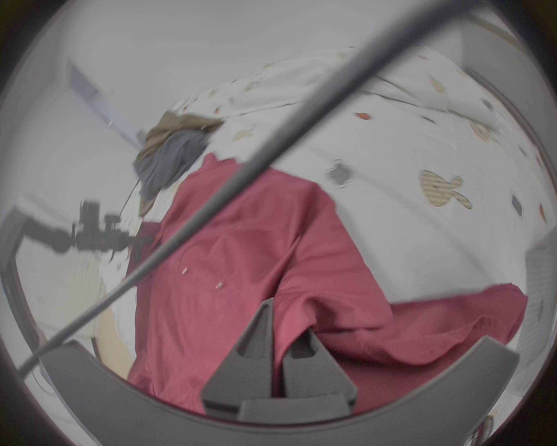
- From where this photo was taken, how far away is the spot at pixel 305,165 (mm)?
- Roughly 242 mm.
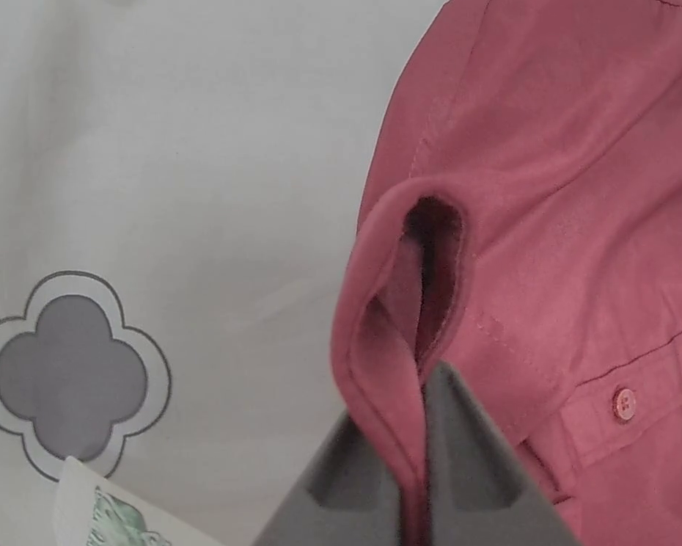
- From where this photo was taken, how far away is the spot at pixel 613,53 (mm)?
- Roughly 111 mm.
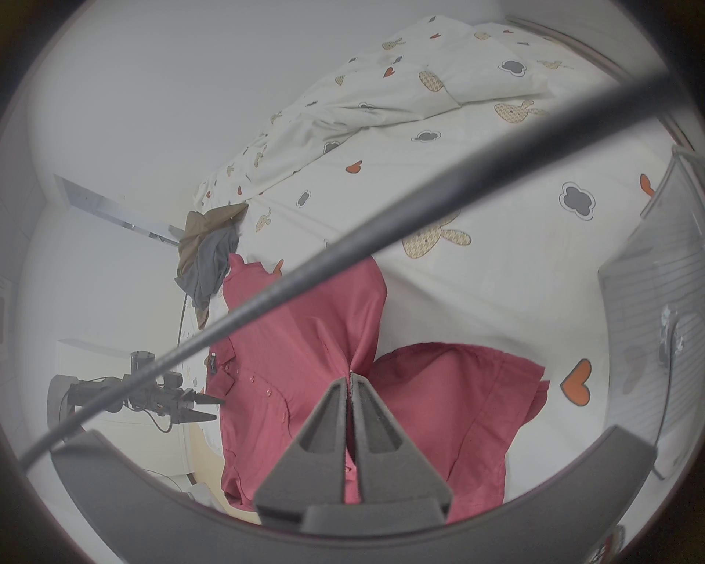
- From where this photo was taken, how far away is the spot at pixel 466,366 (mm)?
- Roughly 126 mm.
